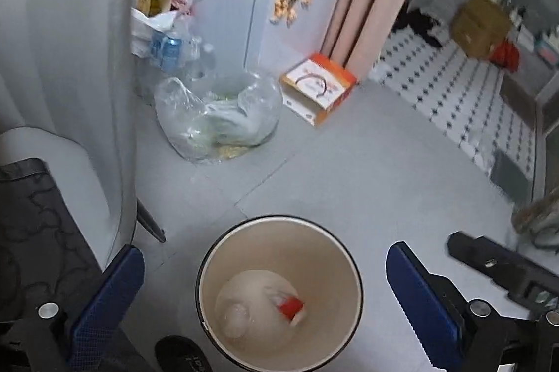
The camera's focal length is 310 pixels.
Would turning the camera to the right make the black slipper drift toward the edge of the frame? yes
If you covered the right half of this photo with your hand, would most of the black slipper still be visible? yes
